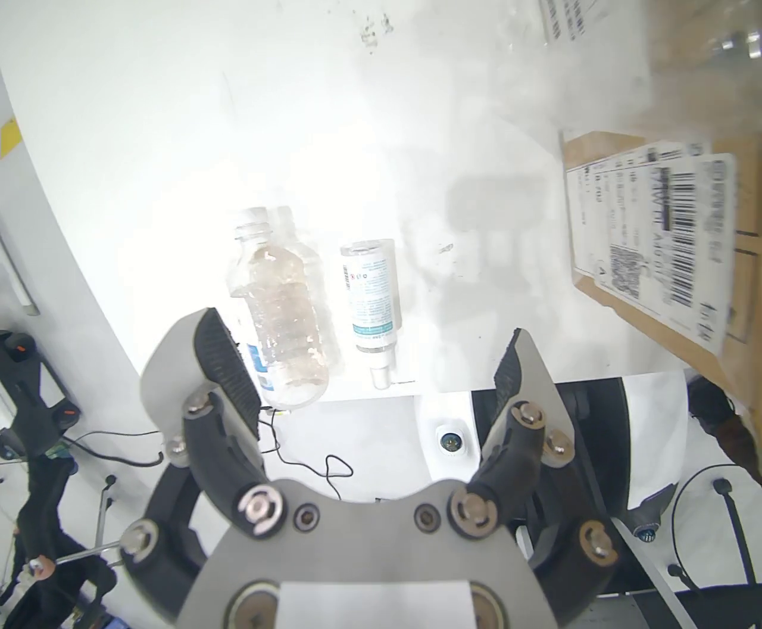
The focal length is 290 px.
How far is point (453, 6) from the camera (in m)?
0.180
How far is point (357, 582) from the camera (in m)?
0.052
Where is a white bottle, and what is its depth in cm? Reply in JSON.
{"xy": [366, 261], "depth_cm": 22.6}
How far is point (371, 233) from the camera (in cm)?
25.3
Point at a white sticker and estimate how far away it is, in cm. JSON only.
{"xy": [652, 215], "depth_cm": 12.4}
